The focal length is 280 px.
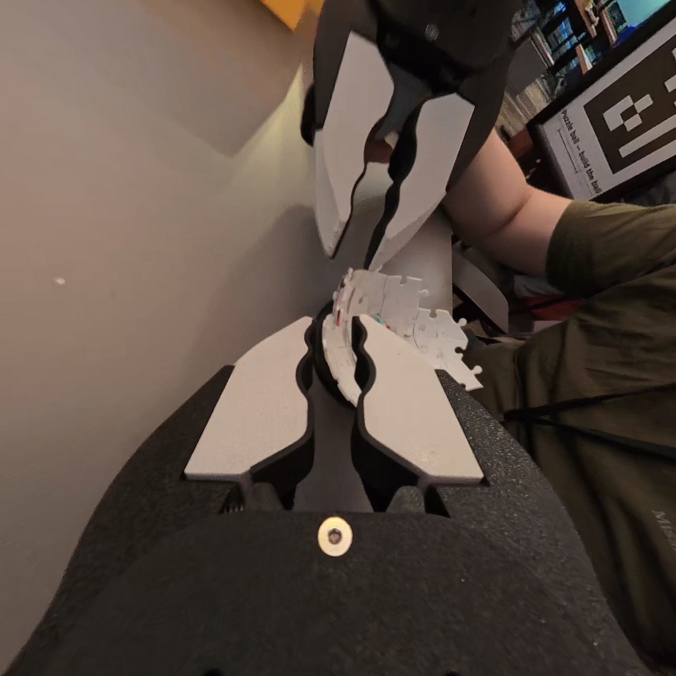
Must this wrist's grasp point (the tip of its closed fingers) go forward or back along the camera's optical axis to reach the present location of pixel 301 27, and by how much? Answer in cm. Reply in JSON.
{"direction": "forward", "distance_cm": 13.7}

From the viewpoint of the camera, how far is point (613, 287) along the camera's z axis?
1.067 ft

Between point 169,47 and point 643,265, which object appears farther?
point 643,265

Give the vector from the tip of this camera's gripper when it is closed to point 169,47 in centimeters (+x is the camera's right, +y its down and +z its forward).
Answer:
(-11.4, -18.9, 4.9)

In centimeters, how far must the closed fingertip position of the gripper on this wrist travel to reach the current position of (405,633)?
11.6

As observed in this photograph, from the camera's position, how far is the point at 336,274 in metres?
0.228

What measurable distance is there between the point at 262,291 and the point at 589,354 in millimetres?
362

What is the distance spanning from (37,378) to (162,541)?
11.9 cm

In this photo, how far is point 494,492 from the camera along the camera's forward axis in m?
0.060

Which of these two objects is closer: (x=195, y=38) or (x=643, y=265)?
(x=195, y=38)

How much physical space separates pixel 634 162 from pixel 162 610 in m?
0.825

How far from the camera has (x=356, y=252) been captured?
248 mm

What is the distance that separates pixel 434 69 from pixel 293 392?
168mm

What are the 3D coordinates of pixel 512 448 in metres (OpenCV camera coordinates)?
(0.043, 0.027, 0.070)

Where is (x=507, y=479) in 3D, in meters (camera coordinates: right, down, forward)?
(0.038, 0.031, 0.063)

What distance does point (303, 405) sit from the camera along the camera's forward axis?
80mm

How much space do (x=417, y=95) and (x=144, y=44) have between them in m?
0.180

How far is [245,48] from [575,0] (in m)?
4.531

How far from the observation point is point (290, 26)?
0.265 meters

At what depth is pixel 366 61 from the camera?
0.127 meters

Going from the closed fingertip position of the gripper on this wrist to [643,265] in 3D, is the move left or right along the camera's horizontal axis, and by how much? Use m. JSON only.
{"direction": "right", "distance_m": 0.330}

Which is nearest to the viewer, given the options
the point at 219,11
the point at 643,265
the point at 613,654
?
the point at 613,654

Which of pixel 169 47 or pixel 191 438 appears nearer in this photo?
pixel 191 438

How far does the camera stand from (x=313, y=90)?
0.139 m

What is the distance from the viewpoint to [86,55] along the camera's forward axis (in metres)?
0.162

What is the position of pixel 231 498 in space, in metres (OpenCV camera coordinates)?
(-0.023, 0.034, 0.060)

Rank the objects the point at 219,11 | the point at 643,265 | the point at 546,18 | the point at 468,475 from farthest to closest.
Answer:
the point at 546,18 → the point at 643,265 → the point at 219,11 → the point at 468,475
